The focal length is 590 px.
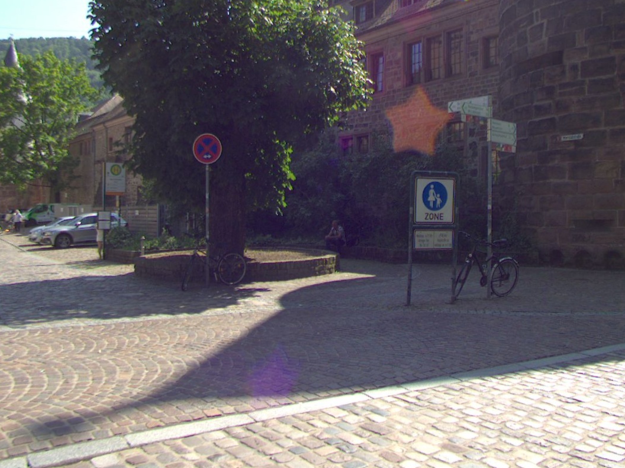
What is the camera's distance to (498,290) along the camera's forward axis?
415 inches

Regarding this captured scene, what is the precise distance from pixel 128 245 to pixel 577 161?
48.1 feet

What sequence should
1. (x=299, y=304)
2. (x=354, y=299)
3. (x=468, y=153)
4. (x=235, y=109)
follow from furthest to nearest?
(x=468, y=153) > (x=235, y=109) > (x=354, y=299) > (x=299, y=304)

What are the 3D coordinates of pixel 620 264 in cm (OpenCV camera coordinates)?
(808, 77, 1566)

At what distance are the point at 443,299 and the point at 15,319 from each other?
661 cm

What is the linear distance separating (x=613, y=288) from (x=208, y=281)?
826cm

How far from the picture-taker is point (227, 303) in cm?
967

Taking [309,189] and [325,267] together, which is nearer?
[325,267]

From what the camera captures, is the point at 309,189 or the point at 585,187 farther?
the point at 309,189

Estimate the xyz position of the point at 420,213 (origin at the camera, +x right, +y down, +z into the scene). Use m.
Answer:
(1.77, -0.33, 9.69)

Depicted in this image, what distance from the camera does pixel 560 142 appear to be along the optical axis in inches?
633

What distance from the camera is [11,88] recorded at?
5000cm

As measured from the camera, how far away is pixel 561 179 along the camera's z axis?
658 inches

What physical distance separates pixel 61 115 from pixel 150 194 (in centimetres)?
5156

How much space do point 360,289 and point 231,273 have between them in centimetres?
287

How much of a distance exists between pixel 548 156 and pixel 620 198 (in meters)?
2.17

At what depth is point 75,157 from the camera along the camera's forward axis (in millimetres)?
53222

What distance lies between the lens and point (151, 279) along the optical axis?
13.5 m

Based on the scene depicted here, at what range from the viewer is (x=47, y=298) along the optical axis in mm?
10291

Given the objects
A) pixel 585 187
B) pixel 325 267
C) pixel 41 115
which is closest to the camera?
pixel 325 267

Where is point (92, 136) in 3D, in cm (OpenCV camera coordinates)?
(-2006, -851, 5269)

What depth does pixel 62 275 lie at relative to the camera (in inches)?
590

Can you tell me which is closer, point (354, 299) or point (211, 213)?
point (354, 299)
